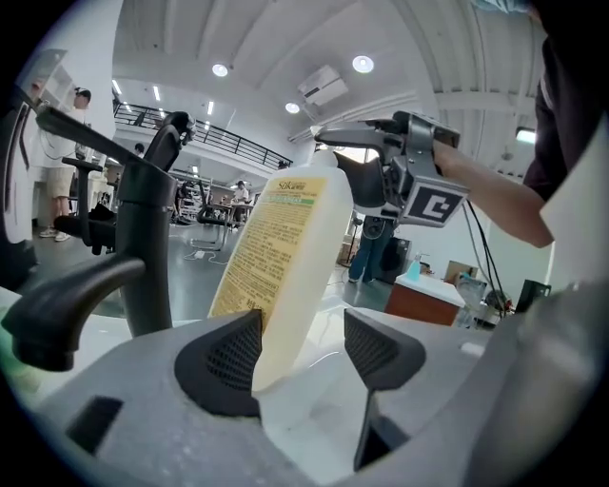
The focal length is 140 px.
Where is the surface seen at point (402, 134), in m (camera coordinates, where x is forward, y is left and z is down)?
(0.127, -0.113, -0.124)

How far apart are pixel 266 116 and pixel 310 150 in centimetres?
247.9

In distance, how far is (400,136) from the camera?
12.8 centimetres

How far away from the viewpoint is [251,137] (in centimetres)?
509.2

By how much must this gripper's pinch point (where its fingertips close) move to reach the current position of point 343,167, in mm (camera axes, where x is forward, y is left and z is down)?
(66, -42, -150)

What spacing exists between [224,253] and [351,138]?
2.22 metres

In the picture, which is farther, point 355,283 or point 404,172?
point 355,283

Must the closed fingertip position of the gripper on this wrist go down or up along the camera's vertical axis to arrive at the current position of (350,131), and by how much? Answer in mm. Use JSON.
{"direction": "up", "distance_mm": 184}

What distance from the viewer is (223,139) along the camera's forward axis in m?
4.47

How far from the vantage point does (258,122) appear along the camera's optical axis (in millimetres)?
4961

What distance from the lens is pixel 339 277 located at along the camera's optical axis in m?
2.26

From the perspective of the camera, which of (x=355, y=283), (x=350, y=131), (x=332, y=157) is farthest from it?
(x=355, y=283)

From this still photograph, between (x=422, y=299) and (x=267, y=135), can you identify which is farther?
(x=267, y=135)

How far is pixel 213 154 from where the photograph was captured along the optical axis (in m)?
4.27

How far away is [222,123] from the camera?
428.1 cm

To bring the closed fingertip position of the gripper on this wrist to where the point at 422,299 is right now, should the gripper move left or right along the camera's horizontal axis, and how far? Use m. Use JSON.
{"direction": "right", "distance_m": 0.642}

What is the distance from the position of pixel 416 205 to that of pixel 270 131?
734.1cm

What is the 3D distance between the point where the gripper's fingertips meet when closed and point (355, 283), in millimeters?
2236

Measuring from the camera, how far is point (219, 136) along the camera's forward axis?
4.37 m

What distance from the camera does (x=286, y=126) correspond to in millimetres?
5705

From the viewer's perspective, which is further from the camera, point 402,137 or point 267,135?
point 267,135

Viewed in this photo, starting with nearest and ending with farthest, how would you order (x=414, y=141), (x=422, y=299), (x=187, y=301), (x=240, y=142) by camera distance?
1. (x=414, y=141)
2. (x=422, y=299)
3. (x=187, y=301)
4. (x=240, y=142)

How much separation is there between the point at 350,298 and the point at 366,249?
0.73 m

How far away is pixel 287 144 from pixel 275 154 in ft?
3.07

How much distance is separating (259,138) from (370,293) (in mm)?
6820

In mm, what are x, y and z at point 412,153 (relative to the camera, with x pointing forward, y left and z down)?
(112, -108, -87)

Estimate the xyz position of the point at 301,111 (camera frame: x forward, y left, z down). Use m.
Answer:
(4.862, 0.178, -5.403)
